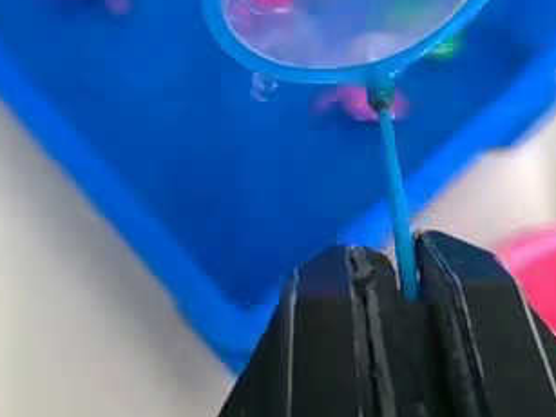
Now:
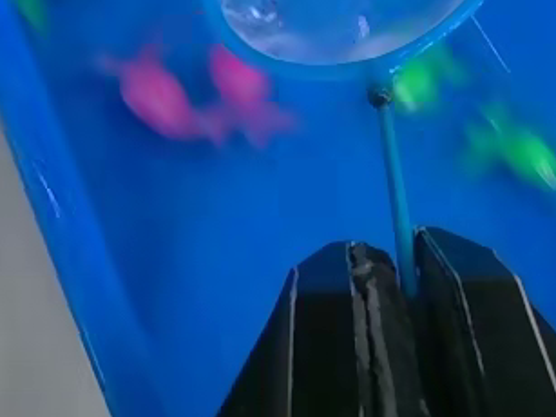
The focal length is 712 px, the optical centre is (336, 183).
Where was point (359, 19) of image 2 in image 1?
moved
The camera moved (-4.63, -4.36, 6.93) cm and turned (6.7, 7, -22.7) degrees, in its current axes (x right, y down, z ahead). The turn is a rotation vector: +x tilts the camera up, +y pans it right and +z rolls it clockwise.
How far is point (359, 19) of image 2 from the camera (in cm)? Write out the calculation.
Match in image 1: it moved, so can't triangulate
Estimated depth: about 17.1 cm
